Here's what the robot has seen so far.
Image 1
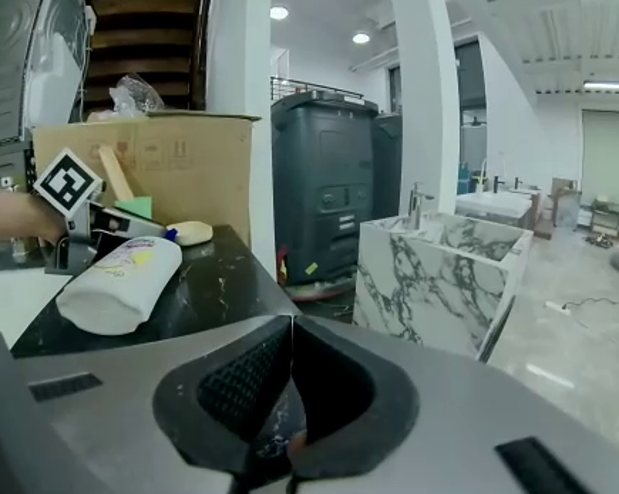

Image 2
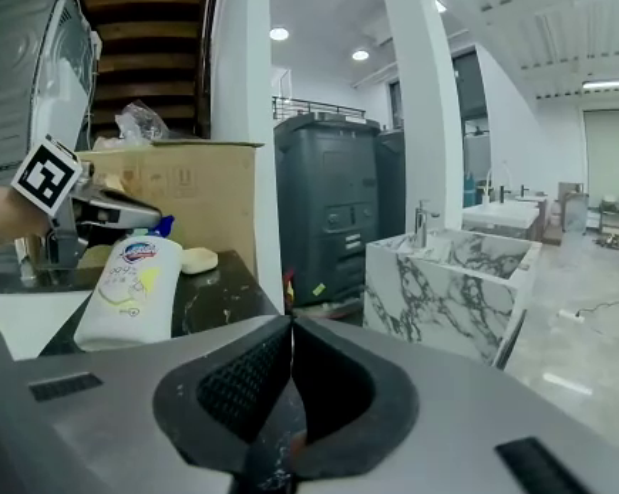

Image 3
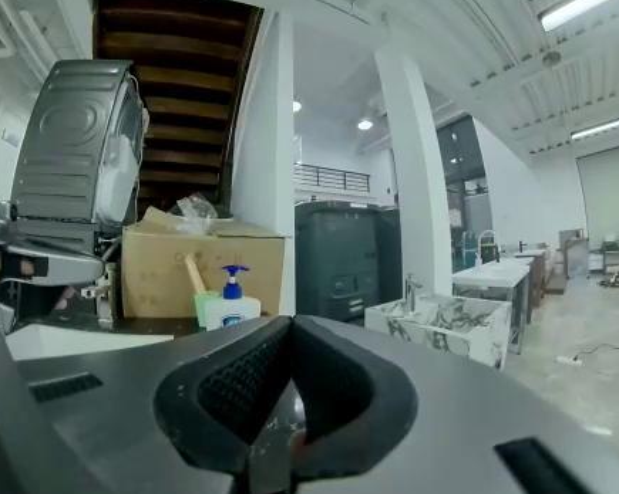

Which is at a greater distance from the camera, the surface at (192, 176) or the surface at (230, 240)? the surface at (192, 176)
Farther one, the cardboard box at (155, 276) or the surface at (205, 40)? the surface at (205, 40)
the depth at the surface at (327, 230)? 1.219m
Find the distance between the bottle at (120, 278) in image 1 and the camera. 0.155m
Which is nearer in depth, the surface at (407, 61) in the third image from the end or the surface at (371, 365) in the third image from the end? the surface at (371, 365) in the third image from the end
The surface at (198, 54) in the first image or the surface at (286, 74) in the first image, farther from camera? the surface at (286, 74) in the first image
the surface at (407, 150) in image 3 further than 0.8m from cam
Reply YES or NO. YES
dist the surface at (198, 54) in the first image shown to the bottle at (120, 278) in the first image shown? 2.186m
